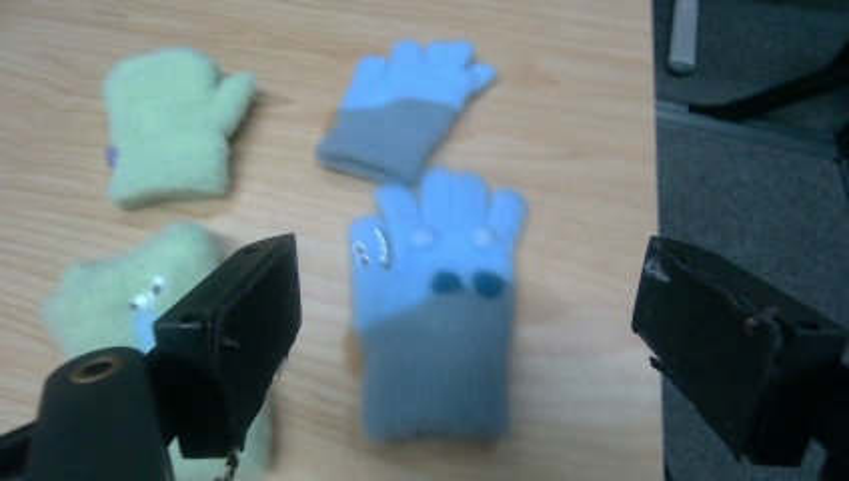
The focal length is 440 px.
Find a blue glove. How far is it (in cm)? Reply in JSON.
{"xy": [411, 91], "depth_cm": 26.4}
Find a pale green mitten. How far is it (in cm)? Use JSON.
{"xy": [117, 293], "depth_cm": 17.7}
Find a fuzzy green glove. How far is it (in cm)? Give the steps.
Location: (175, 105)
Opposite edges: (112, 129), (238, 125)
Span in the image = √((238 - 112)² + (129 - 125)²) = 126 px
True span ≈ 7.1 cm
Distance from the camera = focal length × true span / span in the image = 440 × 7.1 / 126 = 24.8 cm
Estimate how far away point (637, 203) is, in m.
0.233
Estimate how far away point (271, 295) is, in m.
0.082
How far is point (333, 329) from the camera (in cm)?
19.5
